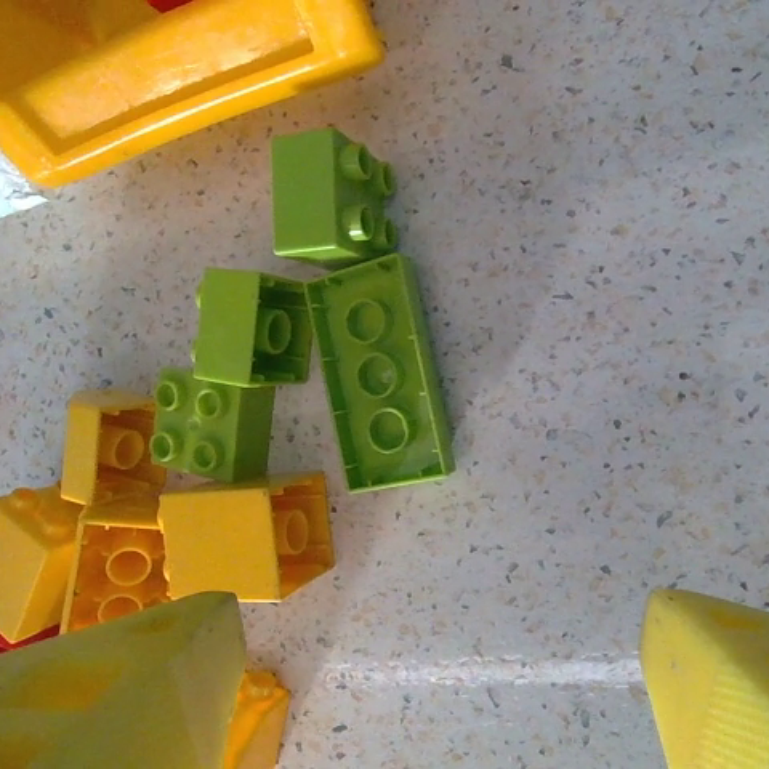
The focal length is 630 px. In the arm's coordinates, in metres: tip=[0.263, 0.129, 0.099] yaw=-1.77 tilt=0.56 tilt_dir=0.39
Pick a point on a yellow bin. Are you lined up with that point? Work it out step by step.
Yellow bin: pixel (125, 72)
Where the gripper would land: (545, 512)
Error right in the image ≈ -0.103 m
Error up in the image ≈ 0.122 m
Image right, in the arm's axes = (cos(yaw), sin(yaw)) = (cos(-1.77), sin(-1.77)) = (-0.198, -0.980)
Image up, in the arm's axes = (-sin(yaw), cos(yaw)) = (0.980, -0.198)
Move = error right × image right + error up × image up = -0.103 × (-0.198, -0.980) + 0.122 × (0.980, -0.198) = (0.140, 0.077) m
Target = tip + move = (0.263, 0.129) + (0.140, 0.077) = (0.403, 0.206) m
Distance to move = √(0.140² + 0.077²) = 0.160 m
Lined up (within 0.02 m)? 0.160 ≥ 0.02, so no
